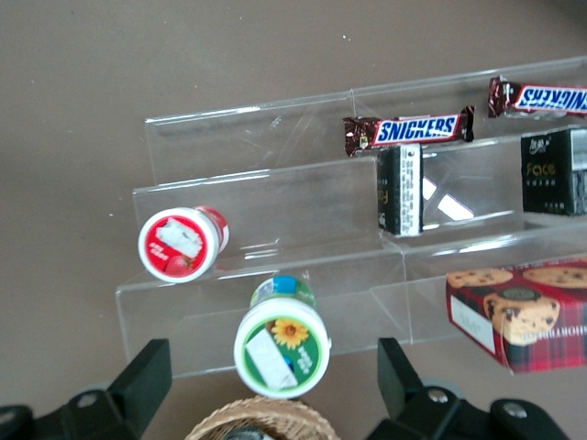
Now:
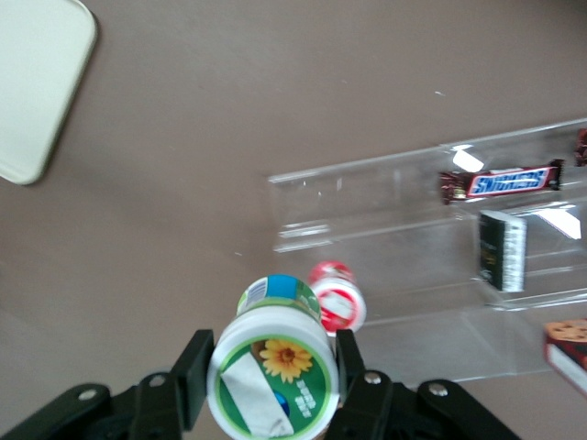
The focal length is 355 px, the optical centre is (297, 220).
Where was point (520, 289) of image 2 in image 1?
[417, 232]
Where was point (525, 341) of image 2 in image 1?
[425, 298]
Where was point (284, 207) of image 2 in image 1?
[167, 156]
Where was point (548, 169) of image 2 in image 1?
[459, 116]
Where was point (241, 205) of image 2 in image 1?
[114, 152]
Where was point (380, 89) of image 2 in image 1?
[281, 25]
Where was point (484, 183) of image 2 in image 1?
[391, 129]
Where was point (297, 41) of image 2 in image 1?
out of view
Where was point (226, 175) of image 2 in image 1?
[97, 114]
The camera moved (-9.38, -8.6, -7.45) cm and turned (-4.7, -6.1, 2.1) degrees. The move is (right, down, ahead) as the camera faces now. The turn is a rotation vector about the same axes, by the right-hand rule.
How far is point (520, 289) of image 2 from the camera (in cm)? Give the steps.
In image 1: (417, 232)
Lens distortion: small
With the camera's turn undone = (417, 232) rotated by (4.7, 6.1, -2.1) degrees = (461, 197)
Parallax in y = 197 - 289 = -92 px
Pixels from centre = 197 - 220 = -23 px
Depth = (focal length * move down - pixels from centre * move ahead) / parallax = (355 * (-8.6) - (-23) * (-7.45)) / (-92) = (-3053 - 171.35) / (-92) = -3224.35 / (-92) = 35.0 cm
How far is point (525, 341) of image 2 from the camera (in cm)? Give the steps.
In image 1: (425, 298)
Lens distortion: small
With the camera's turn undone = (425, 298) rotated by (4.7, 6.1, -2.1) degrees = (470, 265)
Parallax in y = 265 - 341 = -76 px
Pixels from centre = 265 - 220 = 45 px
Depth = (focal length * move down - pixels from centre * move ahead) / parallax = (355 * (-8.6) - 45 * (-7.45)) / (-76) = (-3053 - (-335.25)) / (-76) = -2717.75 / (-76) = 35.8 cm
